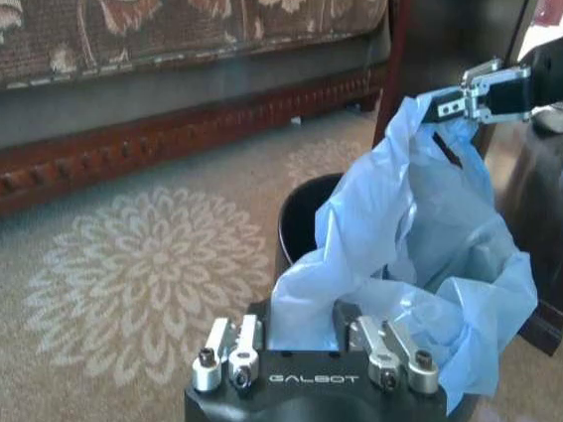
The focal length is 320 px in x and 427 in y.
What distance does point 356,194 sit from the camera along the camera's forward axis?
26.9 centimetres

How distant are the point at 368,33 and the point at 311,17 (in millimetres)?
413

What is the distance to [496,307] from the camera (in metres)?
0.22

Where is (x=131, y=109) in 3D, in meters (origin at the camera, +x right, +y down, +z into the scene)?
(-0.318, -0.161, 0.688)

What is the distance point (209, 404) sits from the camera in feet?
0.38

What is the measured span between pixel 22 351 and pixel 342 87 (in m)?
1.05

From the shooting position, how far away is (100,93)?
632mm

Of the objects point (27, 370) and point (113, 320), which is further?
point (113, 320)

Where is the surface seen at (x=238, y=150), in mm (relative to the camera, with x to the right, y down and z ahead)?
(-134, -144, 1025)

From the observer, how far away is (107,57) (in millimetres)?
541

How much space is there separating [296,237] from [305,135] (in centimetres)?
84.8

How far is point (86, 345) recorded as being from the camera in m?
0.51

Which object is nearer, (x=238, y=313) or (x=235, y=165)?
(x=238, y=313)

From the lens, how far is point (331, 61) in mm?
1091

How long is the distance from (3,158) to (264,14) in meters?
0.54

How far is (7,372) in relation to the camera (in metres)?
0.47

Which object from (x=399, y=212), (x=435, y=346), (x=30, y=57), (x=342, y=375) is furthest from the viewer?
(x=30, y=57)

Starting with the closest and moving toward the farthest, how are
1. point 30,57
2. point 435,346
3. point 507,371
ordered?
point 435,346 < point 30,57 < point 507,371

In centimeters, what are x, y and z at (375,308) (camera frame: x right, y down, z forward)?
(6.5, 5.0, 22.0)

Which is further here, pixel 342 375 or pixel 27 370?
pixel 27 370

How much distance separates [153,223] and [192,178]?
17.9cm

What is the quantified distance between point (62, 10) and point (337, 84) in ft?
2.83

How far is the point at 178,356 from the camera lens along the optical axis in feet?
1.69
